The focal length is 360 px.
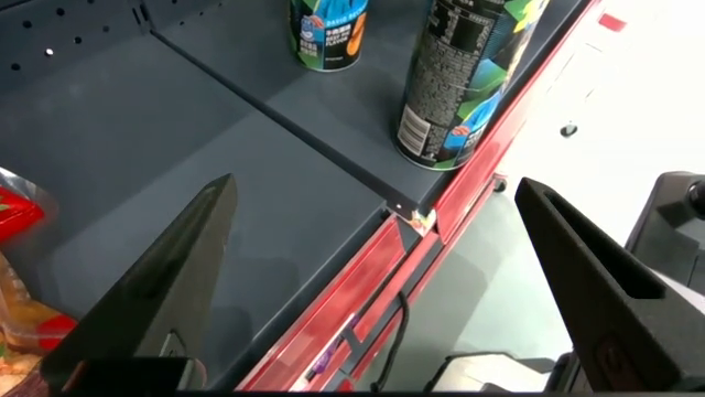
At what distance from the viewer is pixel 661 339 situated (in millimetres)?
71

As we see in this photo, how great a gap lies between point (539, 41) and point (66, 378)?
464mm

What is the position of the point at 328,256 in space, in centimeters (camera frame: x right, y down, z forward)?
(-1.4, 3.2, 23.6)

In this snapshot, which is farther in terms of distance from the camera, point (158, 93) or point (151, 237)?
point (158, 93)

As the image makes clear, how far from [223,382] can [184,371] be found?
0.15 meters

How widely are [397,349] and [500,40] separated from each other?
99.0cm

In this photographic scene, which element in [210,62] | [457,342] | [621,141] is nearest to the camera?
[210,62]

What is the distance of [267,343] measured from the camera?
20.8 cm

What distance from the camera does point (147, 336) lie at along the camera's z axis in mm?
70

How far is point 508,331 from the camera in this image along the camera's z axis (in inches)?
44.72

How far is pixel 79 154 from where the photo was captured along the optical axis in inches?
10.40

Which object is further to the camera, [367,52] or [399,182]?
[367,52]

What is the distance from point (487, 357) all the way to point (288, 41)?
88.7 cm

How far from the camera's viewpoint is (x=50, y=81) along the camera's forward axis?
0.987 feet

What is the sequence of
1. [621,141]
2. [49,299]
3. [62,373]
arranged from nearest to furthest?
[62,373] < [49,299] < [621,141]

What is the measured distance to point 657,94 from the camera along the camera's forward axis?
1634 millimetres

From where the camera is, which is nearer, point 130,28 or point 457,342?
point 130,28

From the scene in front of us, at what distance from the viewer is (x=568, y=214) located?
0.349ft

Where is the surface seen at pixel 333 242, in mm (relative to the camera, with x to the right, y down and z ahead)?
(-12, 23, 242)

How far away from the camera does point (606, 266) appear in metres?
0.09

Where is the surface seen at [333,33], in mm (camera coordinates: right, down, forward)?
(-14, -143, 299)

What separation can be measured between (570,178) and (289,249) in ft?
5.29

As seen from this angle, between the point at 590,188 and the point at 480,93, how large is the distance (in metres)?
1.56
